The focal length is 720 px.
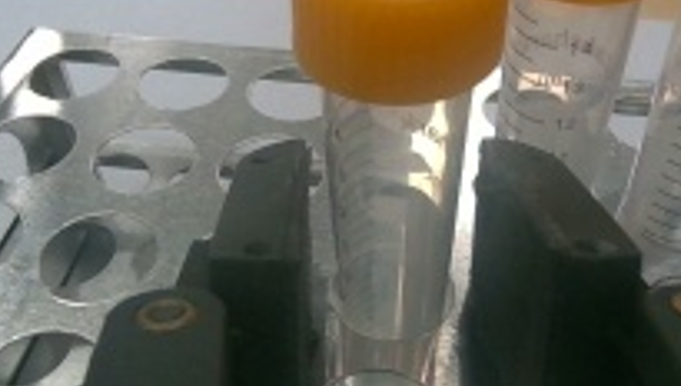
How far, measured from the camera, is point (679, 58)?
10.0 centimetres

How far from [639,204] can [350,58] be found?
6.3 centimetres

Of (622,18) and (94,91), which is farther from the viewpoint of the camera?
(94,91)

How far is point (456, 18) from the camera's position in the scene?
2.50 inches

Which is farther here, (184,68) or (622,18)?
(184,68)

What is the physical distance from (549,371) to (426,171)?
0.03m

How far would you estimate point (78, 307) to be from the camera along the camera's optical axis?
0.344 feet

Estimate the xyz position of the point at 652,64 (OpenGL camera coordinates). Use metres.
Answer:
(0.121, 0.050, -0.281)

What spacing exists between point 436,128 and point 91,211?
75 mm

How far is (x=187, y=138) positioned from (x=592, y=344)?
85 millimetres

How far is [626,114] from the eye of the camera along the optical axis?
0.14 m

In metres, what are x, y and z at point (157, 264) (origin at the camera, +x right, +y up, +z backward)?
(-0.027, -0.011, -0.107)

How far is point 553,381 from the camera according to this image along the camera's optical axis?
7.5cm

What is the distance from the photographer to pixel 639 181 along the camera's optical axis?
0.11 m

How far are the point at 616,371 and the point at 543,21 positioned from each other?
43 millimetres

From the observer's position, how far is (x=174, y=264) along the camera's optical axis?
0.10 meters

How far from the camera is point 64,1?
1.032 feet

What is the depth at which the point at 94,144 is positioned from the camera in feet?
0.44

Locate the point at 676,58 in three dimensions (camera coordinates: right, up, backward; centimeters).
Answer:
(4.7, 1.9, -10.1)
